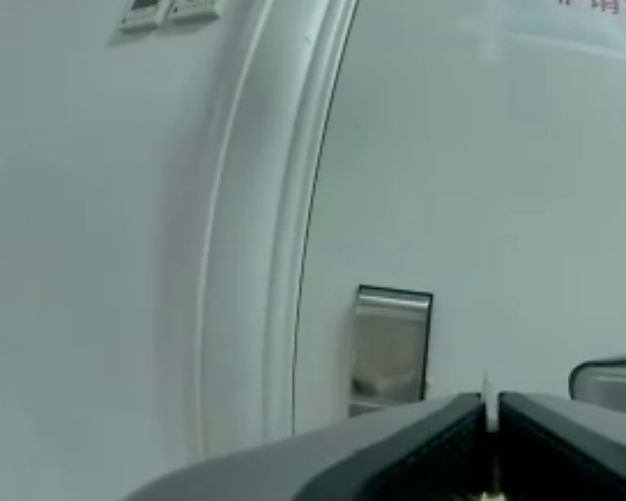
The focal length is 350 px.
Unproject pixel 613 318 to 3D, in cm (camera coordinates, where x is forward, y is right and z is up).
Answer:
(23.2, 26.3, -7.0)

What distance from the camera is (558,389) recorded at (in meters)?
0.253

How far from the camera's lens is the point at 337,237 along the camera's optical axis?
1.131ft

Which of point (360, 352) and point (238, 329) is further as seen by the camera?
point (238, 329)

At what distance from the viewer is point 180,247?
40.7 cm

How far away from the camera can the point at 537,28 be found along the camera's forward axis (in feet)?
0.879

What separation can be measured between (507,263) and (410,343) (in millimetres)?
116

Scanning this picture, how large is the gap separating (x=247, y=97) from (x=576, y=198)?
0.345 m

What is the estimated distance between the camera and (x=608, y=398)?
10.5 cm

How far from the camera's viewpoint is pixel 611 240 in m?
0.235

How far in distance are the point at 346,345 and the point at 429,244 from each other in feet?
0.408

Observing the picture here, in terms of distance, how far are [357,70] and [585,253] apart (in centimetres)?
29.9

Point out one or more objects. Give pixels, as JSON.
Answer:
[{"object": "key", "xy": [491, 391]}]

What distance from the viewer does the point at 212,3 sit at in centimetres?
42.1

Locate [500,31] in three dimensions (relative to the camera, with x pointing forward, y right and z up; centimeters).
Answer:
(28.5, 17.3, 23.4)

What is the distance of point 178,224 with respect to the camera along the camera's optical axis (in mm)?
411

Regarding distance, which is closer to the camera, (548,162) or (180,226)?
(548,162)
